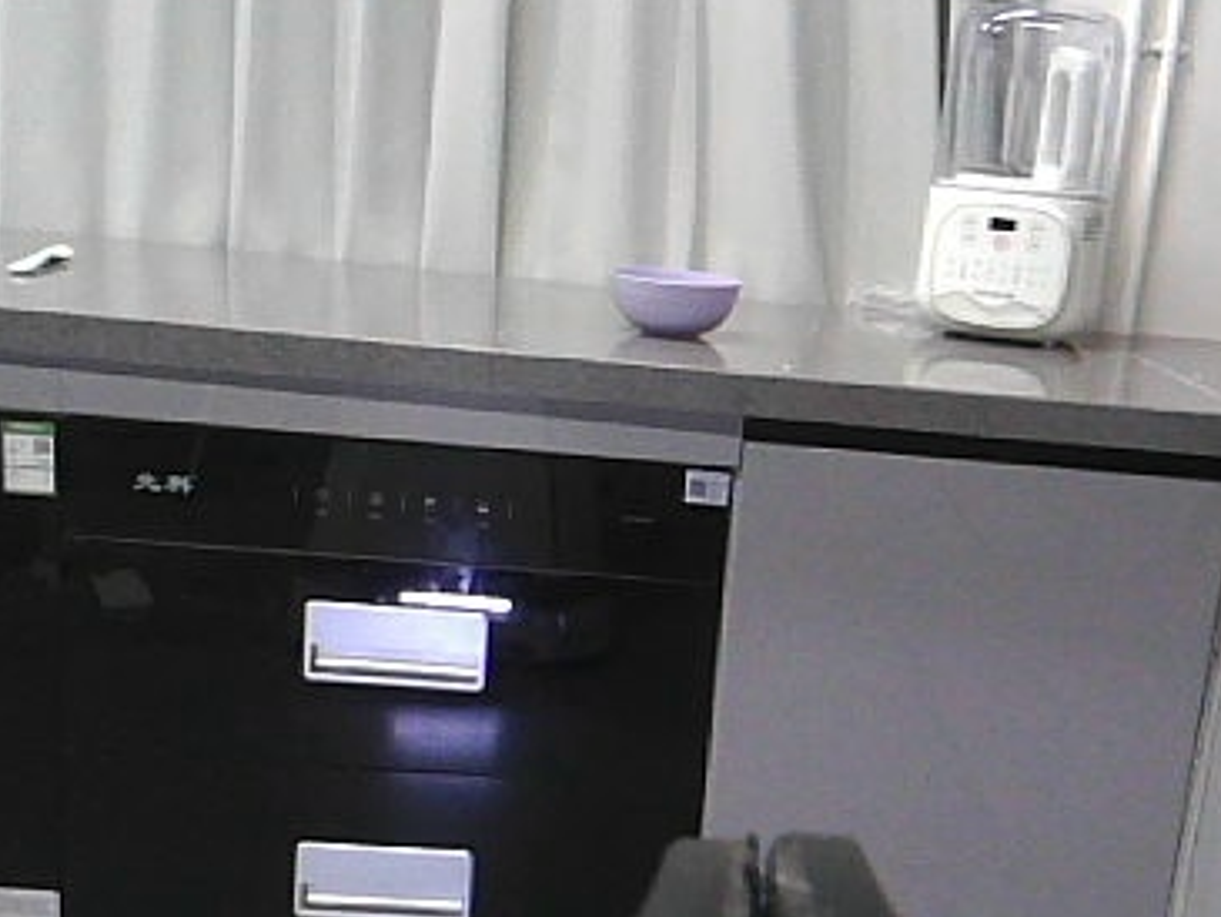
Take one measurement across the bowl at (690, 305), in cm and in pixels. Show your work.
Real size ≈ 11.8 cm
Edges: (614, 298), (734, 310)
Size in the image = √((734 − 614)² + (310 − 298)²) = 121 px
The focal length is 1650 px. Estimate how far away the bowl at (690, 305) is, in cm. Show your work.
Depth = focal length × real size / size in the image = 1650 × 11.8 / 121 = 160.9 cm
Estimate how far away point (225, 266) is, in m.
1.843
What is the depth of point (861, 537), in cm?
152.3
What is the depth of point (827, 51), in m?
2.037
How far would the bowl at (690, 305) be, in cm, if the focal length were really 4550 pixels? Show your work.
Depth = focal length × real size / size in the image = 4550 × 11.8 / 121 = 443.7 cm
